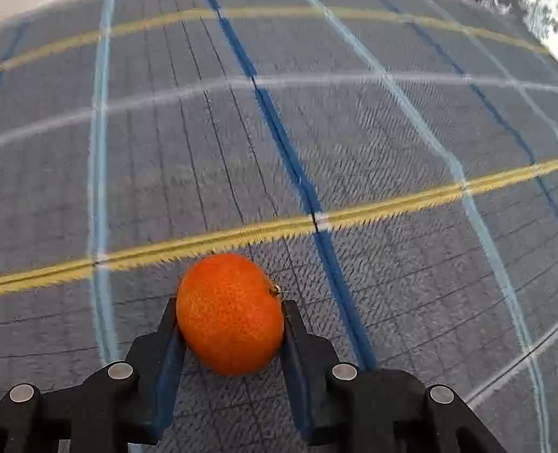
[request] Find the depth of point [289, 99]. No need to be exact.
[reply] Around 20 cm
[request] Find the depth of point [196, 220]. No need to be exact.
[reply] Around 15 cm
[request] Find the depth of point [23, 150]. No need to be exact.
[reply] Around 15 cm
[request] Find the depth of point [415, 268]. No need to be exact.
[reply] Around 15 cm
